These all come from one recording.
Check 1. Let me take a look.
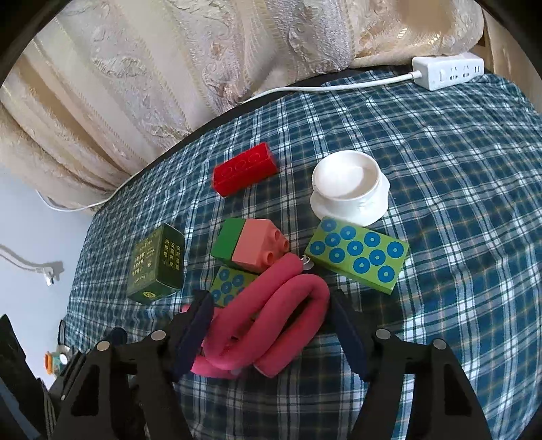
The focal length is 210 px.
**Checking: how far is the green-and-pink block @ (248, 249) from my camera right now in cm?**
13.1 cm

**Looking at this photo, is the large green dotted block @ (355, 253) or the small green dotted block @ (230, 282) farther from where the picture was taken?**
the small green dotted block

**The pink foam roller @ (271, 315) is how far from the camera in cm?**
10.1 cm

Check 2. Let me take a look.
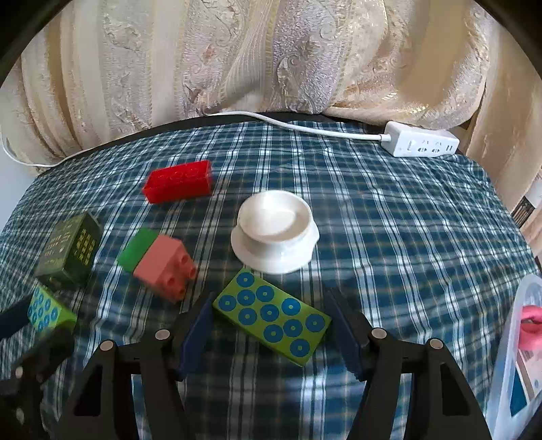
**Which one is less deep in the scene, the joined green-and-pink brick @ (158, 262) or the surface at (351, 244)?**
the joined green-and-pink brick @ (158, 262)

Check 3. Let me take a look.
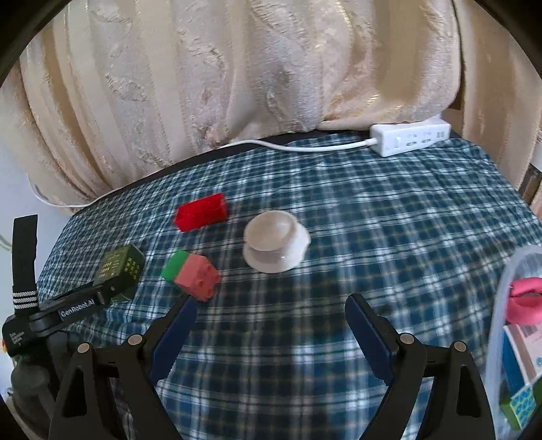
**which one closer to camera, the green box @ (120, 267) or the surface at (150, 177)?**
the green box @ (120, 267)

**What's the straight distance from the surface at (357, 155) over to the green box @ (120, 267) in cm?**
34.8 cm

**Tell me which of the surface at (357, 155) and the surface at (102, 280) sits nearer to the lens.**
the surface at (102, 280)

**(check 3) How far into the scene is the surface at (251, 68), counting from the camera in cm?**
22.0 cm

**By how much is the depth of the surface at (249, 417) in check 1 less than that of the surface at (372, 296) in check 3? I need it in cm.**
4.6 cm

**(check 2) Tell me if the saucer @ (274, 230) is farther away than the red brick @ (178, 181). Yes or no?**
no

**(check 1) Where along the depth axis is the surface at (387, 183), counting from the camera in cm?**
13.7 cm

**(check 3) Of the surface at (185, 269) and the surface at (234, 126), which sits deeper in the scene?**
the surface at (234, 126)

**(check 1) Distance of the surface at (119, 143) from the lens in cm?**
34.4 cm

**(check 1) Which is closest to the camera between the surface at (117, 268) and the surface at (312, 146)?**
the surface at (312, 146)

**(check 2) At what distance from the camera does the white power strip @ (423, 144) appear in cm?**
22.7 cm

